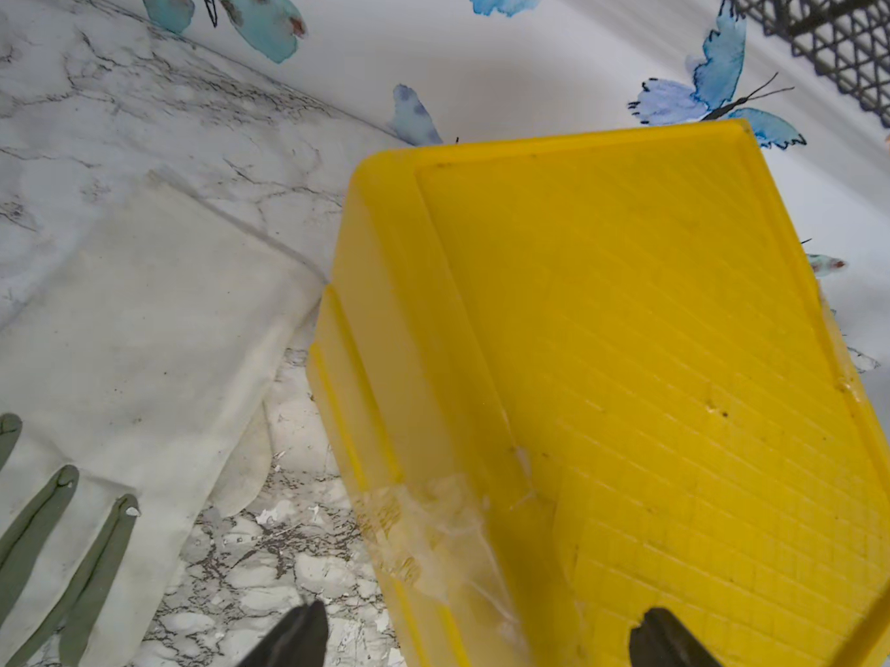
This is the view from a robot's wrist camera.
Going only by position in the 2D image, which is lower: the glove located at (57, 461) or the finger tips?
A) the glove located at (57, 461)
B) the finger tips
B

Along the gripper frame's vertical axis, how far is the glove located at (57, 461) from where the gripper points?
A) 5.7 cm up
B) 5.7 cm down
B

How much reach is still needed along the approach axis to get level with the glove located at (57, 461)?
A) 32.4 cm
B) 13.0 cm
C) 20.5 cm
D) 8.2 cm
B

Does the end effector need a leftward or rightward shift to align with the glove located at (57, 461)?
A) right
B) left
B

